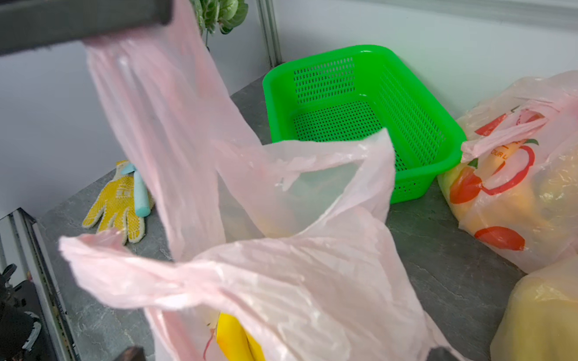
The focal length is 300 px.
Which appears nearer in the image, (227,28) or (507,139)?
(507,139)

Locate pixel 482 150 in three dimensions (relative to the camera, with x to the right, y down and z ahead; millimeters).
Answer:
(217, -30, 340)

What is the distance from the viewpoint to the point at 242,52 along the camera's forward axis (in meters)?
0.810

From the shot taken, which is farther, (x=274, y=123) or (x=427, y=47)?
(x=427, y=47)

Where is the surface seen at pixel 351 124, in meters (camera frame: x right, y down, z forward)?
(0.129, -0.106, 0.623)

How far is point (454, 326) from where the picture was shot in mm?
344

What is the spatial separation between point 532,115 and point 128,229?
615mm

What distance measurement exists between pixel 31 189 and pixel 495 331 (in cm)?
82.2

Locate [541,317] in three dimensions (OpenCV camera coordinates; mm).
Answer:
(230, 118, 268)

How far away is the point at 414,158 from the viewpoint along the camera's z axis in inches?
20.37

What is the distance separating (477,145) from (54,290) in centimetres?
64.3

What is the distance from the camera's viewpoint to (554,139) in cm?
34.1

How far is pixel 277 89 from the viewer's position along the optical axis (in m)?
0.628

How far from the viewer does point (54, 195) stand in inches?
24.58

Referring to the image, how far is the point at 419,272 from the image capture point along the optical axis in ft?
1.296

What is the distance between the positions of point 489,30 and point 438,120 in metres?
0.177

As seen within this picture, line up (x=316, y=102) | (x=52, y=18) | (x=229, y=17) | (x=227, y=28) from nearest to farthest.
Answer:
1. (x=52, y=18)
2. (x=229, y=17)
3. (x=227, y=28)
4. (x=316, y=102)

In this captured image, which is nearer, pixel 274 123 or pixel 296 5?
pixel 274 123

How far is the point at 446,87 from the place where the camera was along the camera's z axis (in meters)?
0.589

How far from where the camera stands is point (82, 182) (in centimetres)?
65.0

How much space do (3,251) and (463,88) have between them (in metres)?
0.898

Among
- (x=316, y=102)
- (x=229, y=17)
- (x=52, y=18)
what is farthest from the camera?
(x=316, y=102)

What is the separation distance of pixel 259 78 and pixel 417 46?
40.4cm
